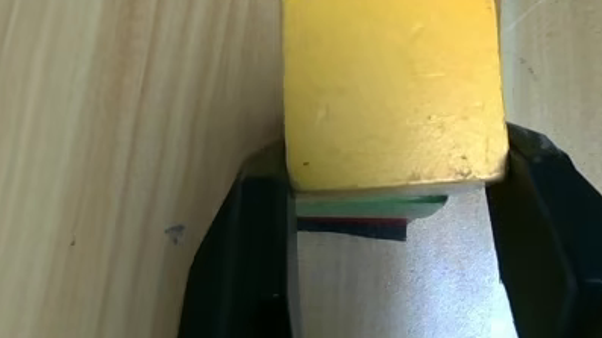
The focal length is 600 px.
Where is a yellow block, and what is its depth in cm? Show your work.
Pixel: (391, 85)
Edges: (283, 92), (500, 76)
Span in pixels = sqrt((500 - 283)^2 + (92 - 76)^2) = 218 px
Real span: about 3.9 cm
Depth = focal length * real span / span in pixels = 600 * 3.9 / 218 = 10.7 cm
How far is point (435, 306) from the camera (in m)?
0.213
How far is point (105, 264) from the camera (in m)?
0.221
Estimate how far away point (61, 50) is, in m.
0.246
